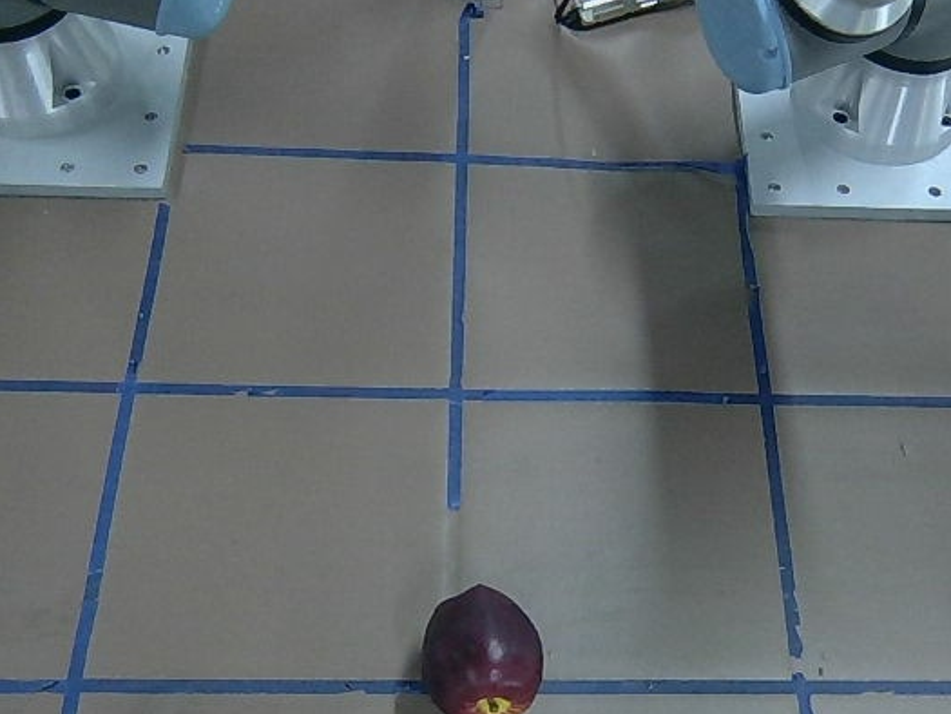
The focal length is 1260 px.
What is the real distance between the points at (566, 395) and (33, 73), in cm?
51.3
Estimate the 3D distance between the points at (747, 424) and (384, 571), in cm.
29.9
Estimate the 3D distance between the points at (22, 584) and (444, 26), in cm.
63.2
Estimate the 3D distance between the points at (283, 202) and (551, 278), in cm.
23.4
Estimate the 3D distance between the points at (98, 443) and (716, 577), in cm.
46.6
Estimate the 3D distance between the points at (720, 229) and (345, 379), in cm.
34.2
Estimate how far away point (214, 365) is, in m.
0.98
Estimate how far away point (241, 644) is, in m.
0.86
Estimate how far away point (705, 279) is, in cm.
103.9
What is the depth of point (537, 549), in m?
0.91
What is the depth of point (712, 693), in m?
0.86
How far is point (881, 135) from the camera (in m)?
1.08
